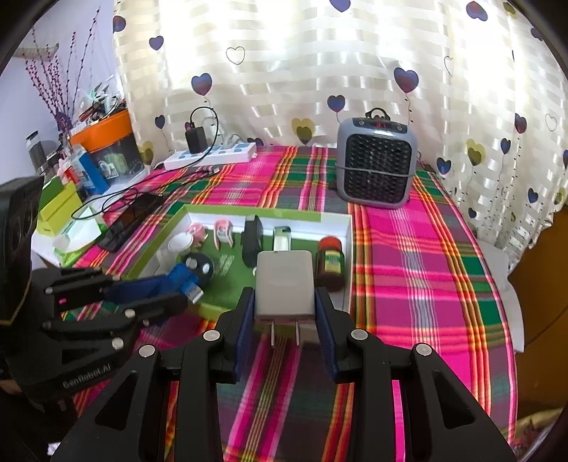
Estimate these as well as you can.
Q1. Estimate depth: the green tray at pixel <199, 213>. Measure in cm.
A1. The green tray at pixel <199, 213> sits about 30.5 centimeters away.

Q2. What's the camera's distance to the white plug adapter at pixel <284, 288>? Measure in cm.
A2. Looks like 11.3 centimeters.

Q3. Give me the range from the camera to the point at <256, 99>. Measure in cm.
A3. It's about 46.2 centimeters away.

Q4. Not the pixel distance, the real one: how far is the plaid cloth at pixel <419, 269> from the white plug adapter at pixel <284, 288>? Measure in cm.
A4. 19.7 centimeters

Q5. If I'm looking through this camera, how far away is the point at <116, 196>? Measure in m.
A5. Depth: 0.453 meters.

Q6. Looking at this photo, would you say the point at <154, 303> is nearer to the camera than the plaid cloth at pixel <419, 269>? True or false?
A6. true

